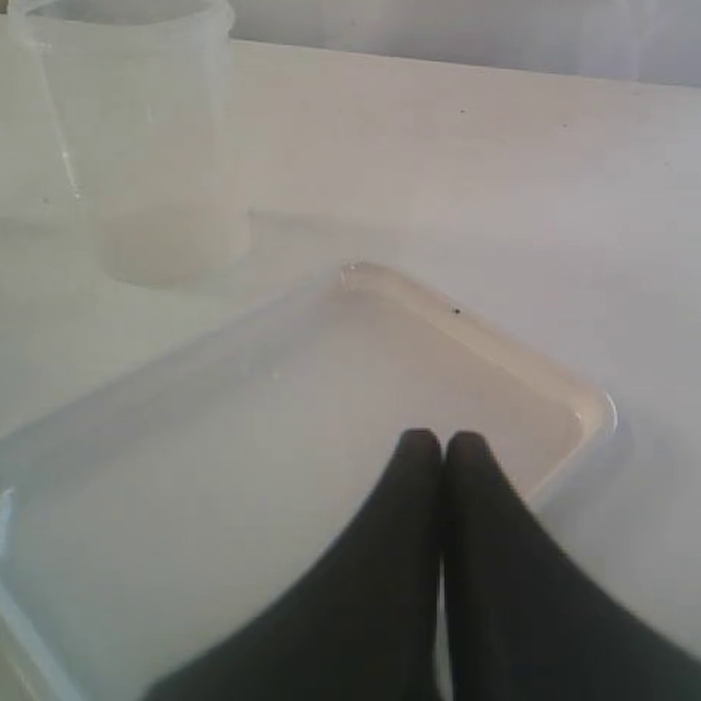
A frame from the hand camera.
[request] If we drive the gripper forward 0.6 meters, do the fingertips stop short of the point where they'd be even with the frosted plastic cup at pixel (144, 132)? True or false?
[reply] False.
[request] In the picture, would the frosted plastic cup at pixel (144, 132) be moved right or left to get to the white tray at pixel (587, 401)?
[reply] right
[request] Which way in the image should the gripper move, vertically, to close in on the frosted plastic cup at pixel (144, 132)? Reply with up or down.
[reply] up
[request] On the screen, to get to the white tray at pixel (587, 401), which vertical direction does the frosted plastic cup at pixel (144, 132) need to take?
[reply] down
